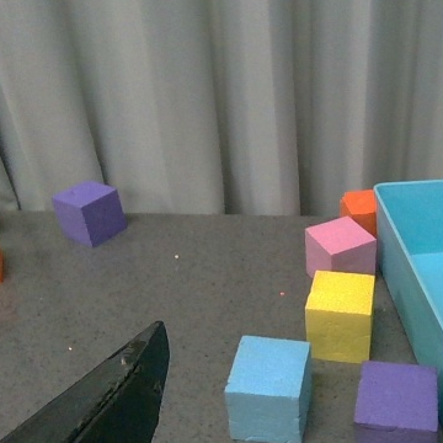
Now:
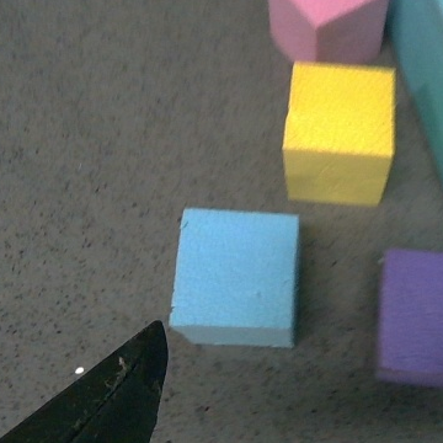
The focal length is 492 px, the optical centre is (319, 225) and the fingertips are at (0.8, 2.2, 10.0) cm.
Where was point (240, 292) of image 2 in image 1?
[270, 378]
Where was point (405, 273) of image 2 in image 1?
[373, 373]
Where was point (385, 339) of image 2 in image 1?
[358, 406]
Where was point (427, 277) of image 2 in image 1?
[387, 375]
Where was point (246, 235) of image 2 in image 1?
[278, 349]
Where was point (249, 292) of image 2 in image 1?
[275, 378]
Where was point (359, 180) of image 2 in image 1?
[353, 338]
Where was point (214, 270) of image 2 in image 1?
[256, 366]
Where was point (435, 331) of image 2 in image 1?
[390, 404]
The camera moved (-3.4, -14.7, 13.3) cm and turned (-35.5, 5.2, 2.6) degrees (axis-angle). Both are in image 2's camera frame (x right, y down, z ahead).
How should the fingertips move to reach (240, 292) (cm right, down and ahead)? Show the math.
In image 1: (270, 378)
Lens distortion: small
Without the rotation = (270, 378) rotated by (35.5, -5.2, -2.6) degrees = (223, 66)
Disparity in y = 66 − 292 = -226 px
Pixels from centre = 66 − 225 = -159 px
Depth = (focal length × move down − pixels from centre × move ahead) ÷ disparity = (492 × (-14.7) − (-159) × 13.3) ÷ (-226) = (-7232.4 − (-2114.7)) ÷ (-226) = -5117.7 ÷ (-226) = 22.6 cm
Right of the camera = (x − centre x) × depth ÷ focal length = (240 − 319) × 22.6 ÷ 492 = -3.6 cm
Down from the camera = (y − centre y) × depth ÷ focal length = (292 − 225) × 22.6 ÷ 492 = 3.1 cm
Offset = (right, down, depth) − fingertips = (-3.6, 3.1, 22.6) − (0.8, 2.2, 10.0) = (-4.4, 0.9, 12.6) cm
Between the fingers? no
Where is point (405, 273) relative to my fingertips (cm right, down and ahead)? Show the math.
In image 1: (373, 373)
Lens distortion: small
Without the rotation = (373, 373) rotated by (35.5, -5.2, -2.6) degrees = (327, 56)
Disparity in y = 56 − 273 = -217 px
Pixels from centre = 56 − 225 = -169 px
Depth = (focal length × move down − pixels from centre × move ahead) ÷ disparity = (492 × (-14.7) − (-169) × 13.3) ÷ (-217) = (-7232.4 − (-2247.7)) ÷ (-217) = -4984.7 ÷ (-217) = 23.0 cm
Right of the camera = (x − centre x) × depth ÷ focal length = (405 − 319) × 23.0 ÷ 492 = 4.0 cm
Down from the camera = (y − centre y) × depth ÷ focal length = (273 − 225) × 23.0 ÷ 492 = 2.2 cm
Offset = (right, down, depth) − fingertips = (4.0, 2.2, 23.0) − (0.8, 2.2, 10.0) = (3.2, 0.0, 13.0) cm
Between the fingers? no
